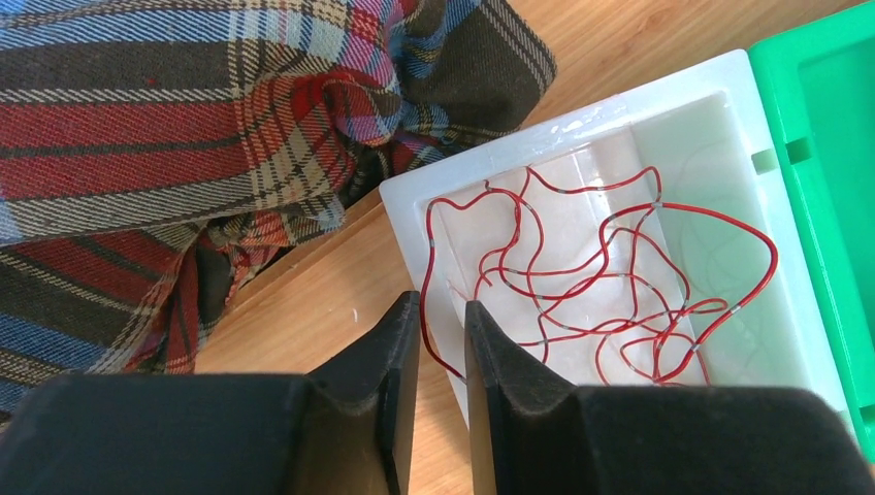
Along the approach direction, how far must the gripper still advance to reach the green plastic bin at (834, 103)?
Ignoring sideways offset, the green plastic bin at (834, 103) is ahead of the fingertips along the gripper's axis by 10.4 centimetres.
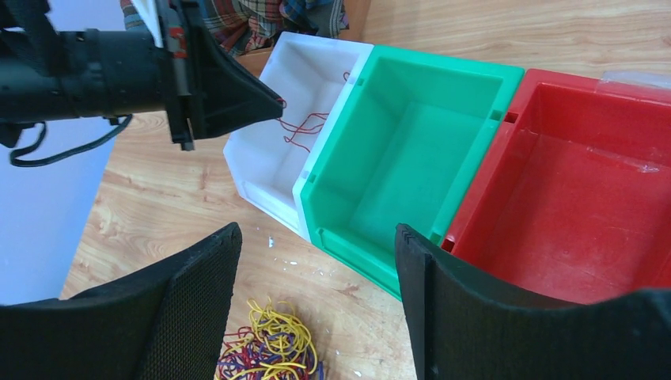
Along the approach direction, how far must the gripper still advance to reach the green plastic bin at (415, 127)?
Ignoring sideways offset, the green plastic bin at (415, 127) is ahead of the fingertips along the gripper's axis by 17.7 centimetres.
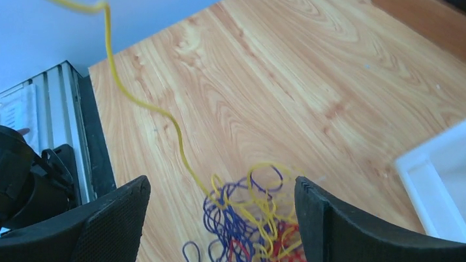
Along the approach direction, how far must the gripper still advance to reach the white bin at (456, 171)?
Ignoring sideways offset, the white bin at (456, 171) is ahead of the fingertips along the gripper's axis by 7.5 centimetres.
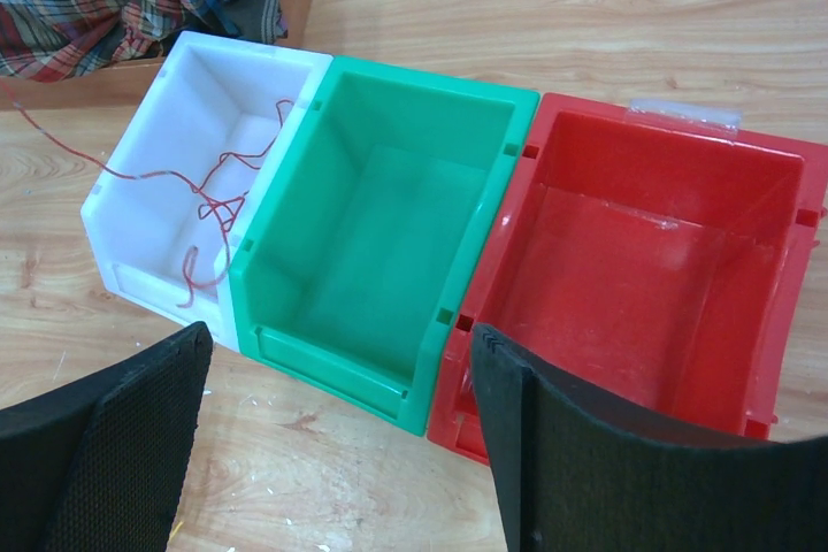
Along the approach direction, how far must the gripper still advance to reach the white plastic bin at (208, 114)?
Ignoring sideways offset, the white plastic bin at (208, 114) is ahead of the fingertips along the gripper's axis by 24.5 centimetres.
